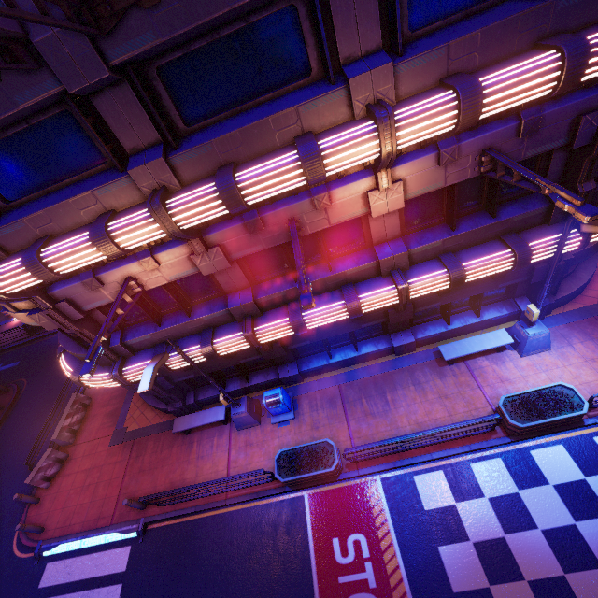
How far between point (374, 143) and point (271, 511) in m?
11.7

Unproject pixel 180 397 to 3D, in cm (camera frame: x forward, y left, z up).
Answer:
(1333, 527, -439)

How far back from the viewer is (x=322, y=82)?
624 cm

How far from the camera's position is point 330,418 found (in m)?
11.8

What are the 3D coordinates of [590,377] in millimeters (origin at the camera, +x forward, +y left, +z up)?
(10008, -9773, -2611)

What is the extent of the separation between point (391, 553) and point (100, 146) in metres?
13.2

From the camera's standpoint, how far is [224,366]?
39.7ft

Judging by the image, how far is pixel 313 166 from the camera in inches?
241

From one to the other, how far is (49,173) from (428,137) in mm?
8741

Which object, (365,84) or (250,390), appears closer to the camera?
(365,84)

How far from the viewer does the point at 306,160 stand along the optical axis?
6.03 m

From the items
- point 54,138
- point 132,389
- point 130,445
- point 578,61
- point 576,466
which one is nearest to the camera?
point 578,61

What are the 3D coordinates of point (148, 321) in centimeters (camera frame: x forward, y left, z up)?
(1058, 534, -81)

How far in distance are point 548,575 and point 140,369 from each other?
13.0 meters

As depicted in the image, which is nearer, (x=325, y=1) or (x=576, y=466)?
(x=325, y=1)

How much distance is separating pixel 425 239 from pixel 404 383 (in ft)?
19.2

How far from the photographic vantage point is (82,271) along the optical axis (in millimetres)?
8375

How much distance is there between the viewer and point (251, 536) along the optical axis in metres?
10.2

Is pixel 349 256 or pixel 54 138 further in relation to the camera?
pixel 349 256

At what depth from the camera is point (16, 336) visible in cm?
2455

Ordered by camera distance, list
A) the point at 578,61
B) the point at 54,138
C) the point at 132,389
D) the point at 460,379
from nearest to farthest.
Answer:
the point at 578,61 → the point at 54,138 → the point at 460,379 → the point at 132,389

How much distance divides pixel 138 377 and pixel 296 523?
7.35m

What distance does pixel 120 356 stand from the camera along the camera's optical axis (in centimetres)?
1070
